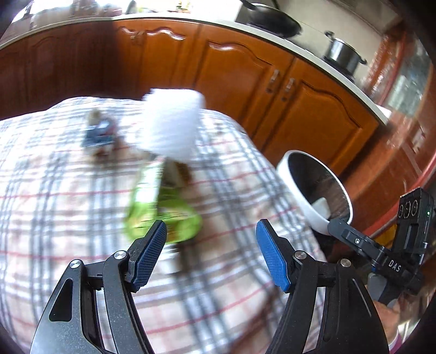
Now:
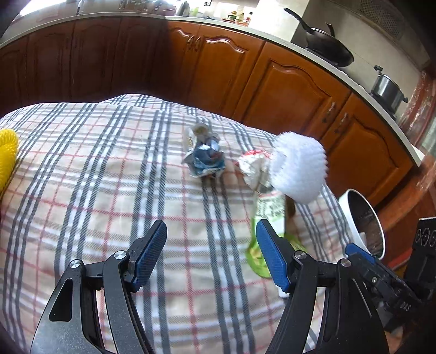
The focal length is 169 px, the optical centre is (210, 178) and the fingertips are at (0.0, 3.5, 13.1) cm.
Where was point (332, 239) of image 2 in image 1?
[260, 206]
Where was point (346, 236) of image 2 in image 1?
[283, 202]
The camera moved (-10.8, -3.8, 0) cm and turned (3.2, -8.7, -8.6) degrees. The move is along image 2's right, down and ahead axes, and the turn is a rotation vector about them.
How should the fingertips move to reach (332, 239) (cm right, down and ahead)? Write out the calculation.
Match in image 1: (260, 206)
Lens distortion: too large to triangulate
Estimated depth ≈ 21.4 cm
Right of the camera ≈ 20.5 cm
Down from the camera ≈ 10.2 cm
Offset = (right, down, depth) − fingertips = (20.5, 10.2, 21.4) − (0.0, 3.5, 13.1) = (20.5, 6.7, 8.3) cm
Would the fingertips close on that exact spot? no
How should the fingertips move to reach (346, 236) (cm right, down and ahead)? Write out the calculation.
Match in image 1: (283, 202)
Lens distortion: too large to triangulate
Estimated depth ≈ 21.5 cm
Right of the camera ≈ 24.5 cm
Down from the camera ≈ 10.4 cm
Offset = (right, down, depth) − fingertips = (24.5, 10.4, 21.5) − (0.0, 3.5, 13.1) = (24.5, 6.9, 8.4) cm
Would the fingertips close on that exact spot? no
